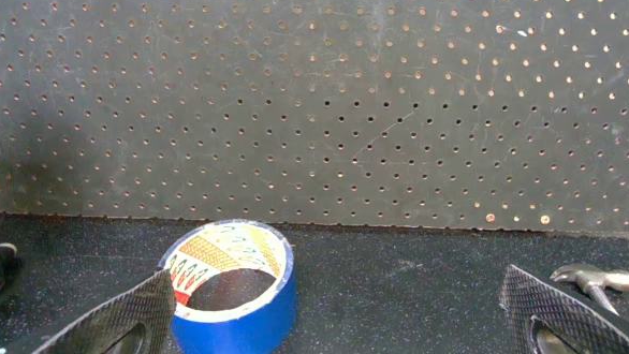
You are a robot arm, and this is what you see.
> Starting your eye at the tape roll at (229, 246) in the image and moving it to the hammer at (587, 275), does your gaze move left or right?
right
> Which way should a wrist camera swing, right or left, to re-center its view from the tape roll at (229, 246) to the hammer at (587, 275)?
right
